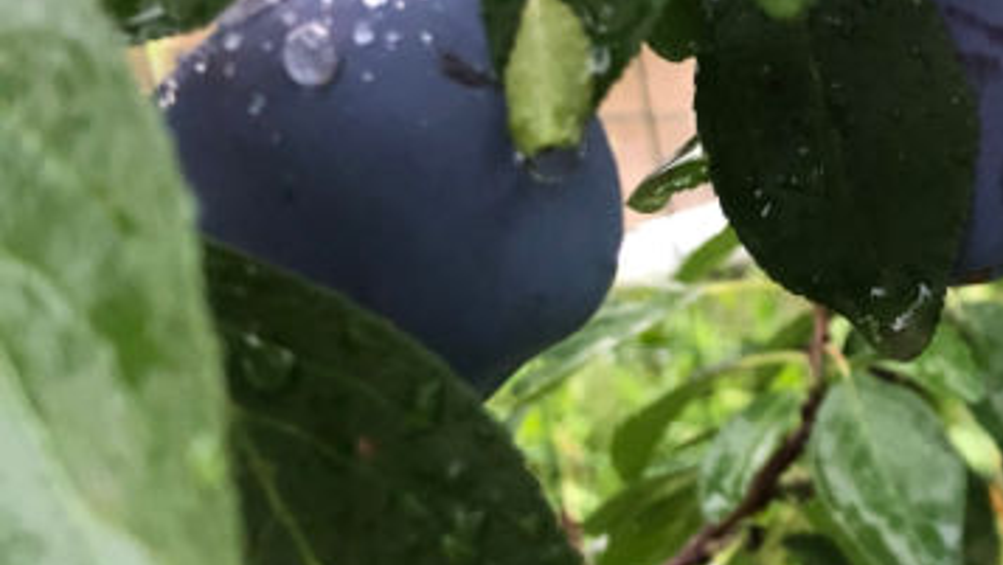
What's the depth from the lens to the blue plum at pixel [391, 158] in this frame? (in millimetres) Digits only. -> 231
